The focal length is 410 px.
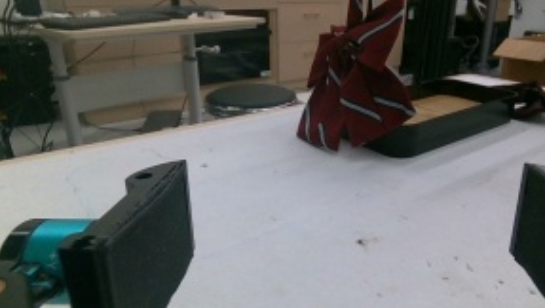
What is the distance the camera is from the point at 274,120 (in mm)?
441

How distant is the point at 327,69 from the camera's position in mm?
368

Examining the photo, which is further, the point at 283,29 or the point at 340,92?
the point at 283,29

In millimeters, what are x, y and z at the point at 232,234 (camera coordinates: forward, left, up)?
(244, 23, -47)

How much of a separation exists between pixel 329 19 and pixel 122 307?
3173mm

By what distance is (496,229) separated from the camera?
23.7 cm

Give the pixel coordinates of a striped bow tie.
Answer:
[356, 80]

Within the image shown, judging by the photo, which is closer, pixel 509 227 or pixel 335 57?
pixel 509 227

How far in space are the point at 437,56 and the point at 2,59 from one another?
7.458 feet

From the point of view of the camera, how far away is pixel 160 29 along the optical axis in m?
1.40

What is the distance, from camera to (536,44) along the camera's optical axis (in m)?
1.95

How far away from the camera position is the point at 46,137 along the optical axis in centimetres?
226.3

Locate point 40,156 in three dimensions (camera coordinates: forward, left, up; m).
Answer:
(0.362, 0.192, -0.003)

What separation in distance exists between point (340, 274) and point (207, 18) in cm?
163.1

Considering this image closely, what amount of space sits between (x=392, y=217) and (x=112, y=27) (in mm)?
1304

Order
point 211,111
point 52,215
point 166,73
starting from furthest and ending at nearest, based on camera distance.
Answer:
1. point 166,73
2. point 211,111
3. point 52,215

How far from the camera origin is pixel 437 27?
2.06 metres

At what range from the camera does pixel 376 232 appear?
0.786ft
